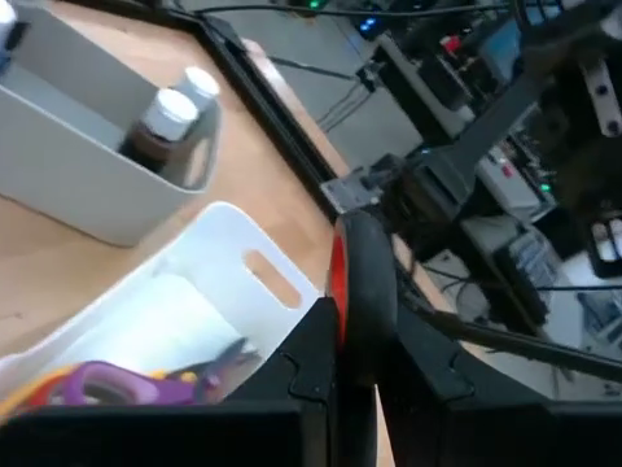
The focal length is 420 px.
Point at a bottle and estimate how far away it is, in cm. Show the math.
Pixel: (154, 138)
Edges: (143, 118), (179, 142)
Size in pixels = sqrt((179 - 143)^2 + (142 - 118)^2) = 43 px
True size ≈ 2.7 cm
Distance = focal length * true size / size in pixels = 420 * 2.7 / 43 = 26.4 cm
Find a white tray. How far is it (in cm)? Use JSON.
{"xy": [192, 302], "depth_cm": 31.8}
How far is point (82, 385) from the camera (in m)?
0.174
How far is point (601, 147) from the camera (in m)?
0.220
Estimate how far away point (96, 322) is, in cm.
25.5
